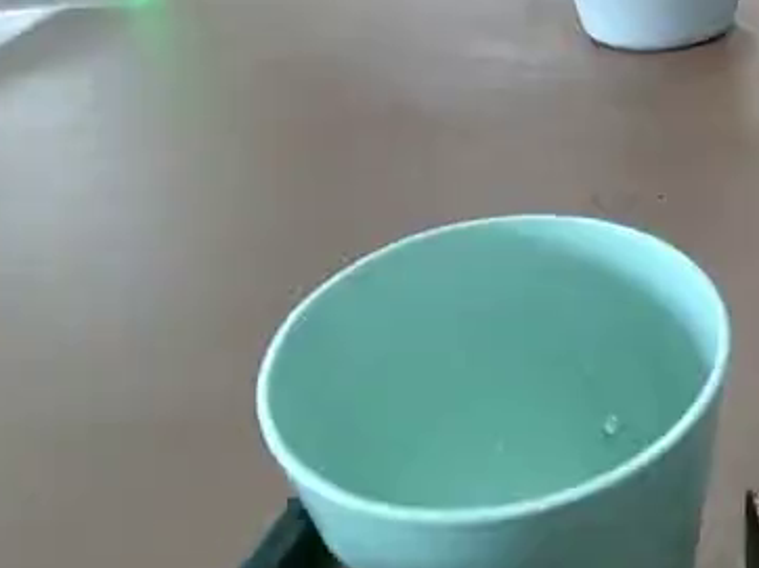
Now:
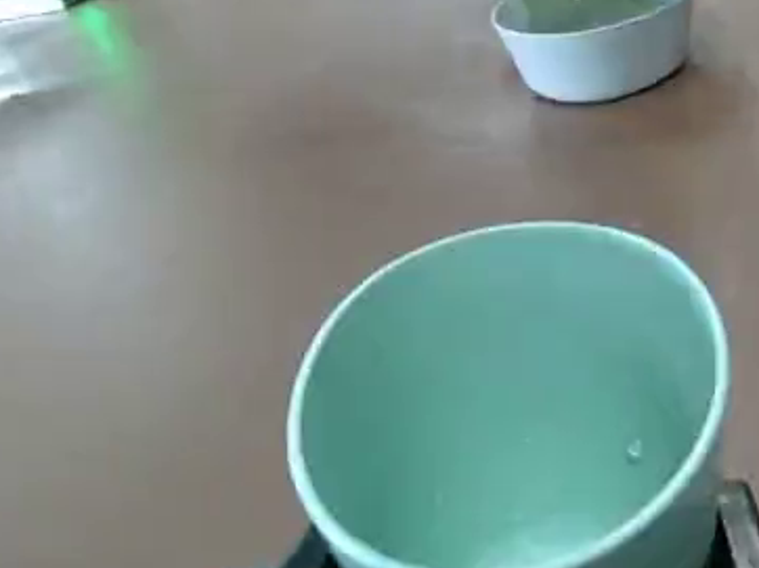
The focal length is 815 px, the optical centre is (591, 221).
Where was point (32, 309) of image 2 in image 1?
[117, 164]
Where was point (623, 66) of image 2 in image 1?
[679, 17]
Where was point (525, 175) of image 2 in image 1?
[585, 98]
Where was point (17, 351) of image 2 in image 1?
[109, 193]
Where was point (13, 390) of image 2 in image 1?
[110, 220]
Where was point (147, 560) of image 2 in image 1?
[262, 338]
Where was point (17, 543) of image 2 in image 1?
[136, 322]
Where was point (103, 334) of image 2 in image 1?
[192, 185]
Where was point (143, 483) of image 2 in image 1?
[249, 287]
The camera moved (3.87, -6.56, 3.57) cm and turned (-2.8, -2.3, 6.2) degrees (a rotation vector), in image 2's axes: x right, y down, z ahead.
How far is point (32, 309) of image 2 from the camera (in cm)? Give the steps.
Same point in image 1: (117, 164)
Lens distortion: small
Without the rotation = (117, 164) rotated by (2.8, 2.3, -6.2) degrees = (153, 175)
Shift in y = 175 − 309 = -134 px
Pixels from centre = 175 − 221 = -46 px
Depth = (focal length × move down − pixels from centre × move ahead) ÷ shift = (815 × (-6.56) − (-46) × 3.57) ÷ (-134) = (-5346.4 − (-164.22)) ÷ (-134) = -5182.18 ÷ (-134) = 38.7 cm
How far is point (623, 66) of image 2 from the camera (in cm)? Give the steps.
Same point in image 1: (679, 17)
Lens distortion: small
Without the rotation = (679, 17) rotated by (2.8, 2.3, -6.2) degrees = (688, -37)
Shift in y = -37 − 66 = -103 px
Pixels from centre = -37 − 221 = -258 px
Depth = (focal length × move down − pixels from centre × move ahead) ÷ shift = (815 × (-6.56) − (-258) × 3.57) ÷ (-103) = (-5346.4 − (-921.06)) ÷ (-103) = -4425.34 ÷ (-103) = 43.0 cm
